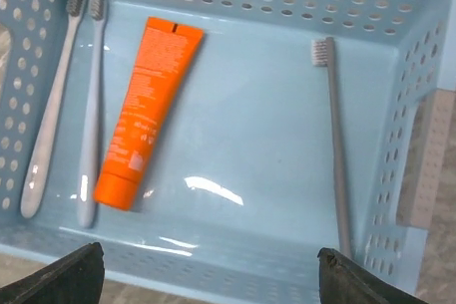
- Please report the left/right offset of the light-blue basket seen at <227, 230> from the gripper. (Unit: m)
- right by 0.007 m
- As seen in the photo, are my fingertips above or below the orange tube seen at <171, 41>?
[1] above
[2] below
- [2]
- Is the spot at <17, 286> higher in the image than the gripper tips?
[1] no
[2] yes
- [1]
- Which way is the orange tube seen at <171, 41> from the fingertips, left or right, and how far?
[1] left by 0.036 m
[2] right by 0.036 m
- [1]
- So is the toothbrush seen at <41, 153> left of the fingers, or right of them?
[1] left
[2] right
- [1]
